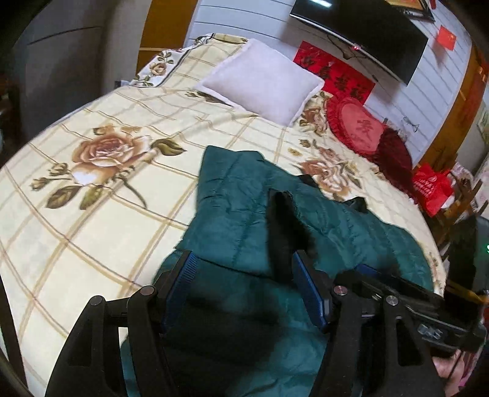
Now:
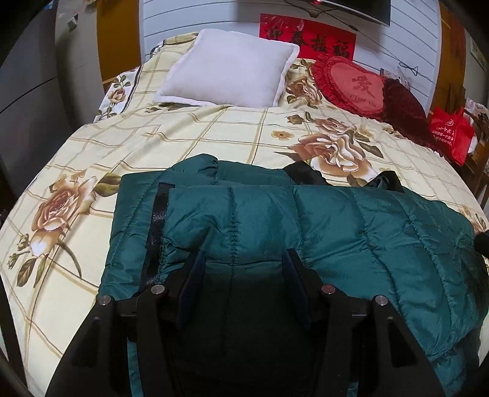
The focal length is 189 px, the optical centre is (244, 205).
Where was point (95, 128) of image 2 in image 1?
[140, 92]
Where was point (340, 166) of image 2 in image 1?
[329, 186]
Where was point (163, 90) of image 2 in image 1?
[205, 81]
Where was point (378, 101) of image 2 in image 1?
[373, 145]
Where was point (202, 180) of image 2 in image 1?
[261, 167]
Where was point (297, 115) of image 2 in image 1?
[307, 140]
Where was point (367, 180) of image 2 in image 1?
[345, 199]
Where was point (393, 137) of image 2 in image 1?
[375, 177]
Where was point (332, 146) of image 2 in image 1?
[327, 170]
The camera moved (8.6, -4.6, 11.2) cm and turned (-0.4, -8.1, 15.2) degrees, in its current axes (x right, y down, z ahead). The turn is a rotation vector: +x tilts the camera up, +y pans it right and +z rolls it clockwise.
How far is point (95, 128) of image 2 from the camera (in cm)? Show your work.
Match in image 1: (140, 92)
Lens distortion: too large to triangulate
Depth by eye ≈ 37.9 cm
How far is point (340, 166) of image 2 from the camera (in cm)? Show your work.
Match in image 1: (329, 186)
Lens distortion: too large to triangulate
Depth by eye ≈ 28.0 cm
